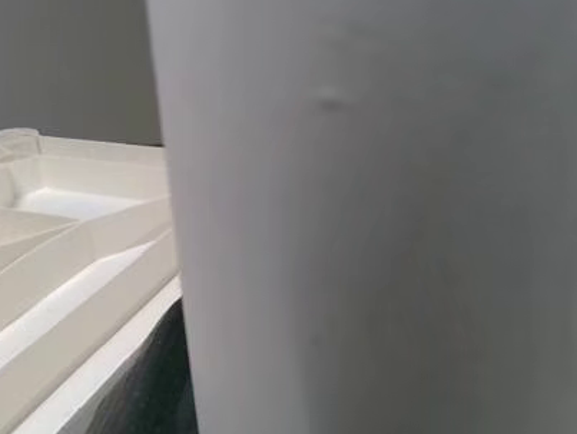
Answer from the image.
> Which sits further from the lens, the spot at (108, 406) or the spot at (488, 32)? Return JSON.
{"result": "spot at (108, 406)"}
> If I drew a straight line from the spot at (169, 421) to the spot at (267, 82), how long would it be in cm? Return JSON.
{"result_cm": 3.8}
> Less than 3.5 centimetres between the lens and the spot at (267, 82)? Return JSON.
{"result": false}
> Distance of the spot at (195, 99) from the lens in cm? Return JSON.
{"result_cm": 5.0}
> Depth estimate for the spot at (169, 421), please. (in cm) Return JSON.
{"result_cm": 6.3}
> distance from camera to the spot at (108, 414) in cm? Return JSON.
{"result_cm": 6.6}
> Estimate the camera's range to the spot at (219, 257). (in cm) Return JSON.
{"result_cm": 5.5}
